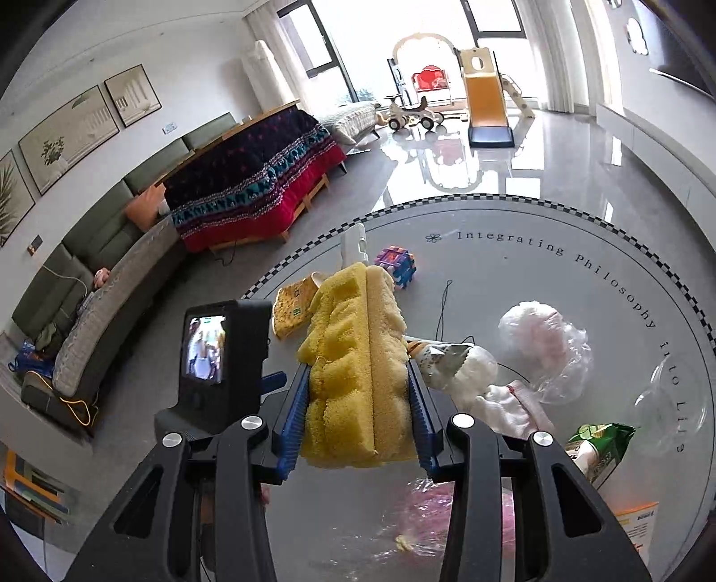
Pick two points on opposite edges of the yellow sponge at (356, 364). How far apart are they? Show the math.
Physical span ~ 4.1 cm
Edges: (310, 368), (407, 361)
Span in pixels = sqrt((407 - 310)**2 + (368 - 361)**2) = 97 px
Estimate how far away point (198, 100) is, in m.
2.06
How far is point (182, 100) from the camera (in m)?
1.89
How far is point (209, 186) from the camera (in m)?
1.21
